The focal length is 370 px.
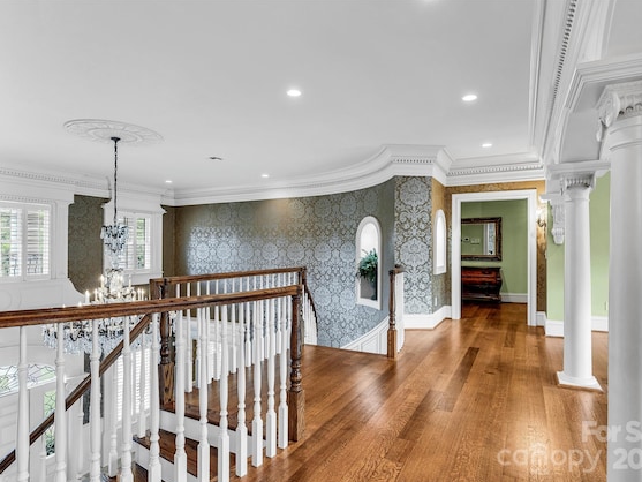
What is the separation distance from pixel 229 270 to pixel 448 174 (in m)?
5.22

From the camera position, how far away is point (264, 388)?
3.42 meters

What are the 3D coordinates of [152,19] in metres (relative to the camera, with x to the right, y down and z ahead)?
(-1.05, -1.39, 2.35)

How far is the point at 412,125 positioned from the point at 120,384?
4.51 meters

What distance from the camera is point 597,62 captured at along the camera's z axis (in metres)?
1.55

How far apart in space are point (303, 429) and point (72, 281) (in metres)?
6.35

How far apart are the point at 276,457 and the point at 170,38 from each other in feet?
9.31

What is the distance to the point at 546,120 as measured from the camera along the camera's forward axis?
344 cm

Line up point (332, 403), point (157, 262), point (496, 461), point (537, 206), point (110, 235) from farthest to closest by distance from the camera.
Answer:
1. point (157, 262)
2. point (537, 206)
3. point (110, 235)
4. point (332, 403)
5. point (496, 461)

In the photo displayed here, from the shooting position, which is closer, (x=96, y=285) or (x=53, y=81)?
(x=53, y=81)

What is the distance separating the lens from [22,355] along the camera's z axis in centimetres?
136

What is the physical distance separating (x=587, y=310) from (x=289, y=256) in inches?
210

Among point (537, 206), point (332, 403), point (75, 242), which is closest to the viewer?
point (332, 403)

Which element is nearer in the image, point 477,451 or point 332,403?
point 477,451

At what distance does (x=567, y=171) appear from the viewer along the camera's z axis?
10.8ft

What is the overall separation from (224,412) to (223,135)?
11.8 ft

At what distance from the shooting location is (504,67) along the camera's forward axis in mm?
2893

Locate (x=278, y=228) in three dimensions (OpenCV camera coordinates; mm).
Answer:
(-895, -255, 7884)

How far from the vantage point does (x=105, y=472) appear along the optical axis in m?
3.36

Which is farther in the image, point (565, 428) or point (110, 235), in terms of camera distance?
point (110, 235)

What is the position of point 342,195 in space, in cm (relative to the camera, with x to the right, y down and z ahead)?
(42, -85, 688)

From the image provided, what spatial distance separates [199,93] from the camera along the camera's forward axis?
11.4 feet

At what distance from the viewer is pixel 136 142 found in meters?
5.03
